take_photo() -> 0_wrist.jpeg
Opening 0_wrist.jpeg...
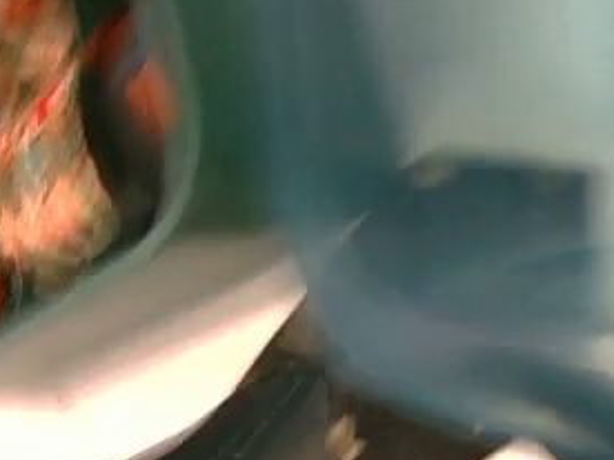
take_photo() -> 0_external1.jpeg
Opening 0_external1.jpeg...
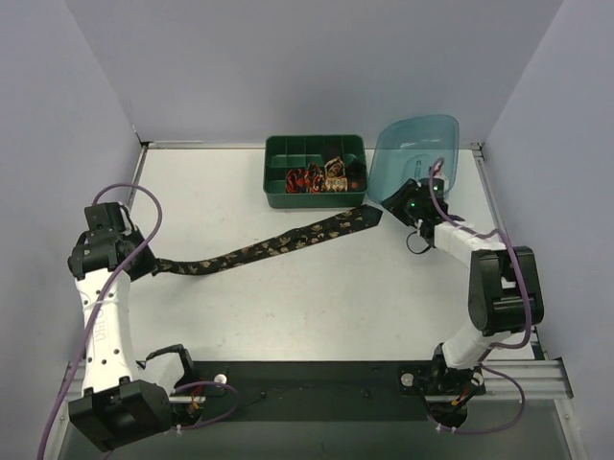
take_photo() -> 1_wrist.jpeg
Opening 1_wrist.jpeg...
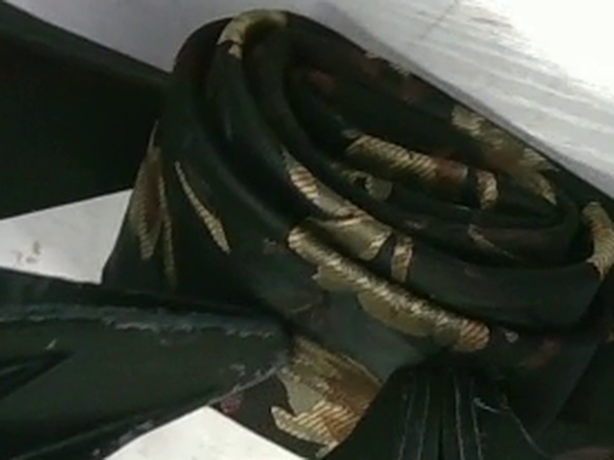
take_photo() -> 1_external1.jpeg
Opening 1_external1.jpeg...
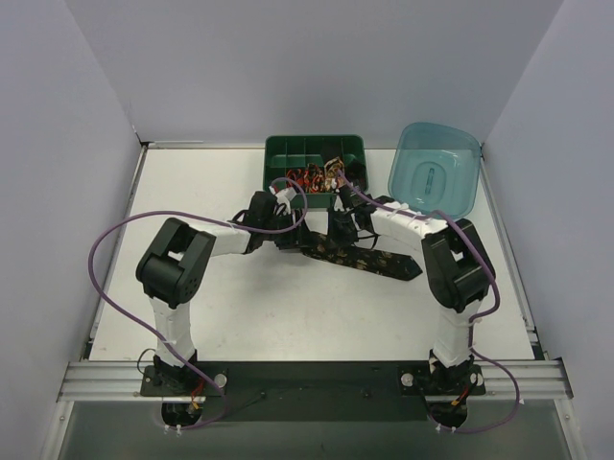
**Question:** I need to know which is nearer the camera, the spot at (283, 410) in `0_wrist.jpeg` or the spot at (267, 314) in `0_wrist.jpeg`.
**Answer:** spot at (283, 410) in `0_wrist.jpeg`

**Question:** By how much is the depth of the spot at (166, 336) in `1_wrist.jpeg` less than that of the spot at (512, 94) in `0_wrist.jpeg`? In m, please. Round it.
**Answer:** 0.09

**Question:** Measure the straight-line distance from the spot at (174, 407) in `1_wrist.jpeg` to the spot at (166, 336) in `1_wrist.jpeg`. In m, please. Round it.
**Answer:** 0.02

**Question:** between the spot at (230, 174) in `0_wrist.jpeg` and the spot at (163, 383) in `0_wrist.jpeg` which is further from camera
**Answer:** spot at (163, 383) in `0_wrist.jpeg`

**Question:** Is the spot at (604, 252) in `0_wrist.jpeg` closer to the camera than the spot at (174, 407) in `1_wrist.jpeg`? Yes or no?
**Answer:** No

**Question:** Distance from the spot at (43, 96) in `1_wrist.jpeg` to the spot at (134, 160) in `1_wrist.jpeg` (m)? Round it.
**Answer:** 0.02

